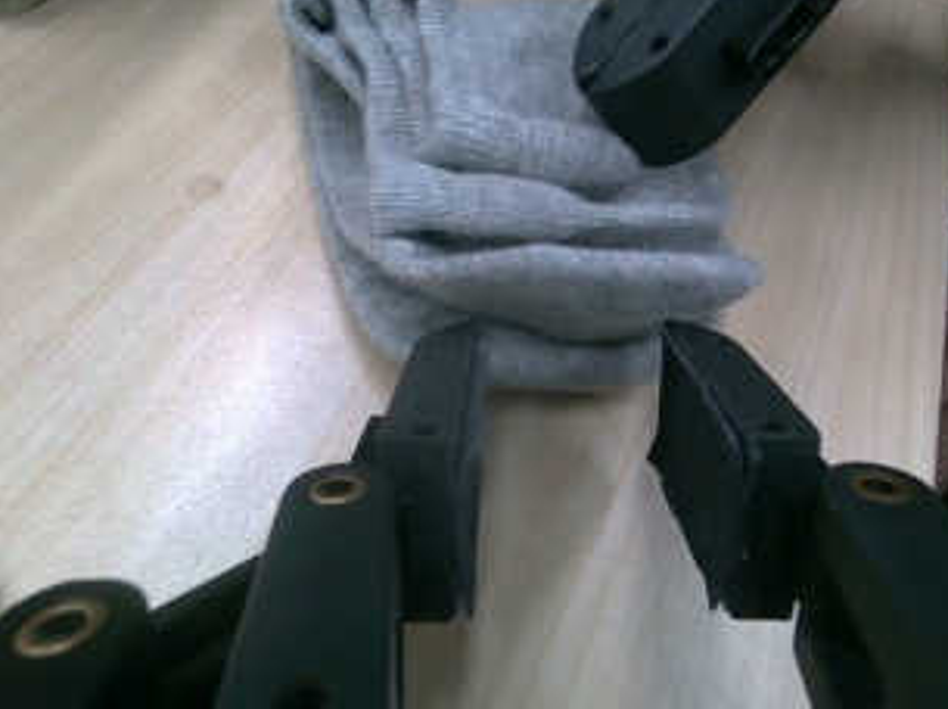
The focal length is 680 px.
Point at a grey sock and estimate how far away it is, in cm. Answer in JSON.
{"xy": [517, 197], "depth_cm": 9.8}
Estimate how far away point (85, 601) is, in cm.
5.2
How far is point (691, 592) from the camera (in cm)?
11.2
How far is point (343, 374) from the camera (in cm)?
11.4
